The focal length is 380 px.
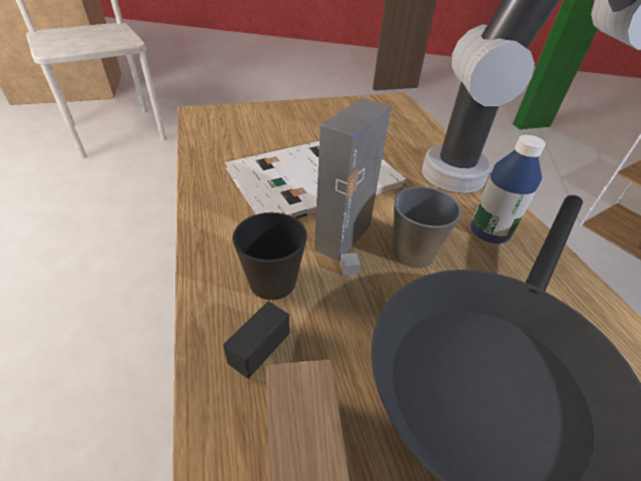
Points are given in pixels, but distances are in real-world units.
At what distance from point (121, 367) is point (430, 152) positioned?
991 mm

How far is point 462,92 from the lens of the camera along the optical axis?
1.800 ft

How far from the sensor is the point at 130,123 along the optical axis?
6.915ft

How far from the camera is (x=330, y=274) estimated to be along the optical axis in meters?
0.48

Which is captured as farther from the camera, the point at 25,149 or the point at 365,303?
the point at 25,149

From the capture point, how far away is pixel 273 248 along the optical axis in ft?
1.52

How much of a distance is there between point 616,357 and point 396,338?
20.4 cm

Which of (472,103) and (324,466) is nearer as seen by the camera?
(324,466)

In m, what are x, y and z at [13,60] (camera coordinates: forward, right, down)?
(2.066, -1.667, -0.976)

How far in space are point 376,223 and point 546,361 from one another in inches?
10.46

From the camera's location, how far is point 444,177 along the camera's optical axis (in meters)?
0.61

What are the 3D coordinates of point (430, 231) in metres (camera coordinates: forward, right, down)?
(0.434, 0.125, -0.010)

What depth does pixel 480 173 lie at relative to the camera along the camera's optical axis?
1.967 ft

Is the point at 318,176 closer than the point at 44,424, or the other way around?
the point at 318,176

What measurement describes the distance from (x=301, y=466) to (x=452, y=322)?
245mm

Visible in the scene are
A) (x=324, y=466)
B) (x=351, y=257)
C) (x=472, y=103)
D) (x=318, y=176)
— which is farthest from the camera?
(x=472, y=103)

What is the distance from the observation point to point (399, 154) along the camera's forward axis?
0.70 metres

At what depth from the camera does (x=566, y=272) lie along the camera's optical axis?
0.50 meters

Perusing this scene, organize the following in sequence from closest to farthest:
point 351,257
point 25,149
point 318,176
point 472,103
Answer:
point 318,176
point 351,257
point 472,103
point 25,149

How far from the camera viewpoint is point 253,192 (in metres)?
0.57

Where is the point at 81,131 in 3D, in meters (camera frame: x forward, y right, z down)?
(2.018, -1.267, -0.576)

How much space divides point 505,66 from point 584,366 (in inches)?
14.42

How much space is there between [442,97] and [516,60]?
2.29 metres
